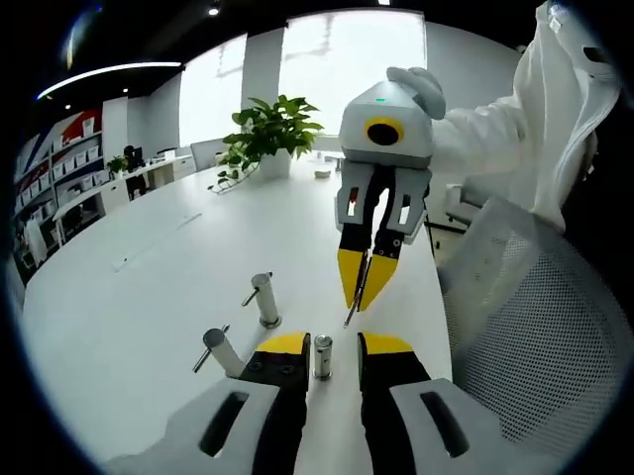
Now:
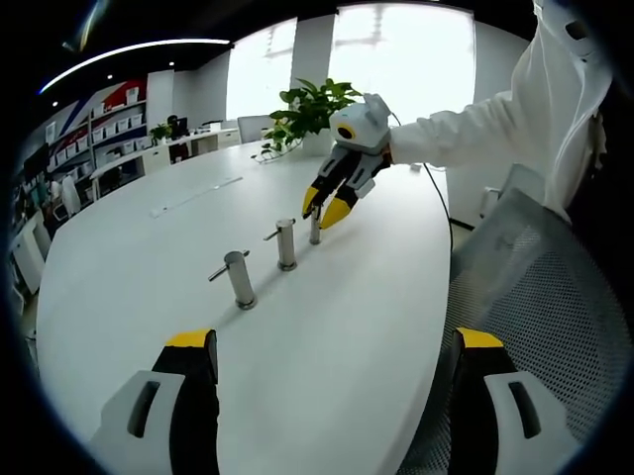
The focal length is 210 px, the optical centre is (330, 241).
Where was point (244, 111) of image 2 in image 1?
[196, 136]
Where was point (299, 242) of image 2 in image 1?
[277, 289]
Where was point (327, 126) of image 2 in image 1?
[283, 145]
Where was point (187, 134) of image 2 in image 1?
[143, 164]
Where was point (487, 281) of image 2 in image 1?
[480, 294]
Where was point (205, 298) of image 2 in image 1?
[191, 372]
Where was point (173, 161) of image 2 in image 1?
[132, 196]
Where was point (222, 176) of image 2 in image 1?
[181, 213]
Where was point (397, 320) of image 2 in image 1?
hidden
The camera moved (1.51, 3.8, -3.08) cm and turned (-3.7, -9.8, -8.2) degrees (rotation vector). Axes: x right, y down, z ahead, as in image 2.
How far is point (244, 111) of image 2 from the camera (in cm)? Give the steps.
Same point in image 1: (196, 136)
Lens distortion: too large to triangulate
Estimated depth ≈ 313.6 cm
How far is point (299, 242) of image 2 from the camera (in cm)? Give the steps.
Same point in image 1: (277, 289)
Lens distortion: small
Without the rotation = (277, 289) rotated by (3.7, 9.8, 8.2) degrees = (309, 269)
Shift in y = 269 - 242 = 27 px
Pixels from centre = 269 - 241 = 28 px
Depth = (focal length × move down - pixels from centre × move ahead) / shift = (210 × 3.8 - 28 × (-3.08)) / 27 = (798 - (-86.24)) / 27 = 884.24 / 27 = 32.7 cm
